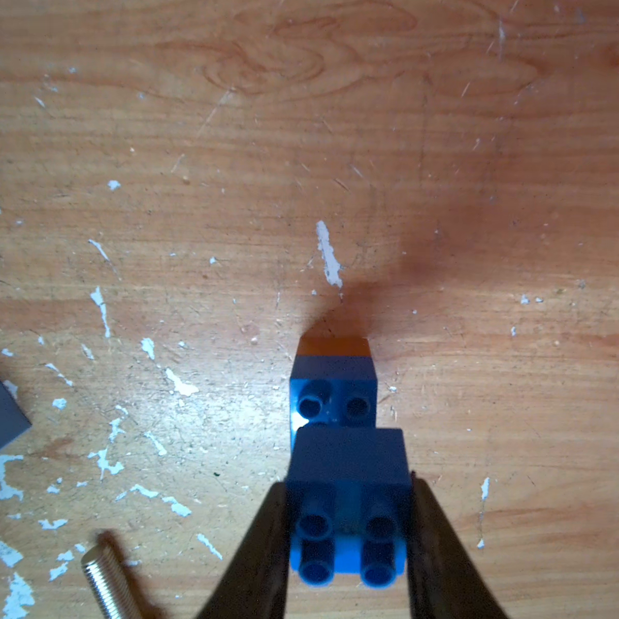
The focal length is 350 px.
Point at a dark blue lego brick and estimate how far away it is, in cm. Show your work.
Position in the image: (347, 473)
Edge pixels: (288, 503), (410, 510)
Apparent span = √((410 - 288)² + (510 - 503)²) = 122 px
True span ≈ 2.9 cm
Depth = focal length × true span / apparent span = 350 × 2.9 / 122 = 8.3 cm
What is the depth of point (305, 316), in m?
0.158
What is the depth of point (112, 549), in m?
0.183
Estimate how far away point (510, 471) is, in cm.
18.2
